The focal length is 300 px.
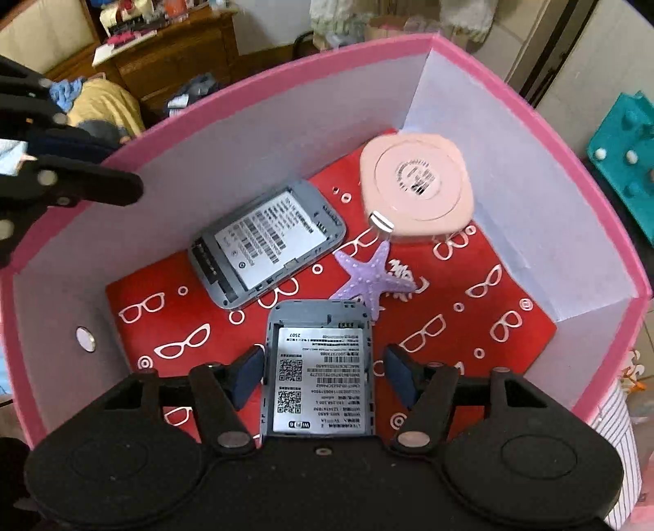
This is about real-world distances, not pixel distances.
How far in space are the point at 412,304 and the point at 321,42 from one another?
52.09 inches

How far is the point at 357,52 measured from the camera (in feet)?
0.424

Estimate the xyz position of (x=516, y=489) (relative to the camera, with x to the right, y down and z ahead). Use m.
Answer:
(0.035, 0.037, 0.037)

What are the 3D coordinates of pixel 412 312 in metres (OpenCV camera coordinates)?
(0.055, 0.018, 0.184)

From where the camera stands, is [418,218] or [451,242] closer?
[418,218]

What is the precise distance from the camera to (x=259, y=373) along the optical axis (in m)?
0.128

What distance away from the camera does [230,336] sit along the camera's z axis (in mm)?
176

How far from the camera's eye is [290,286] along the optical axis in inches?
7.44

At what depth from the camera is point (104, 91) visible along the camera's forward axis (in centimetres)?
60.2

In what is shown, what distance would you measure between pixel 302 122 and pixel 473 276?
149mm

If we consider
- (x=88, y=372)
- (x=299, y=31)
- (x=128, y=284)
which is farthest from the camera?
(x=299, y=31)

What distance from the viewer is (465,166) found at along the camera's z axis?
0.185m

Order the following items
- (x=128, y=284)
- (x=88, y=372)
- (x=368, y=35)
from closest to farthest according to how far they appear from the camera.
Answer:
1. (x=88, y=372)
2. (x=128, y=284)
3. (x=368, y=35)

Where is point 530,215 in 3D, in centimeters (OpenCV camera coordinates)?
(13.0, -4.3, 15.7)

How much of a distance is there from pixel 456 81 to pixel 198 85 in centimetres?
89.6

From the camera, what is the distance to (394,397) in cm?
16.0

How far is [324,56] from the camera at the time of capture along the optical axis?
124mm

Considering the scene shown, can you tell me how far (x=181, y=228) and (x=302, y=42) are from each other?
148.7 cm

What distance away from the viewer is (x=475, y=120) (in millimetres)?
156

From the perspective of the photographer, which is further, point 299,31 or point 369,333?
point 299,31

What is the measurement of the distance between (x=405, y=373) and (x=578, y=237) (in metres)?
0.134

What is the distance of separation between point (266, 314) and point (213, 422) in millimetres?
122
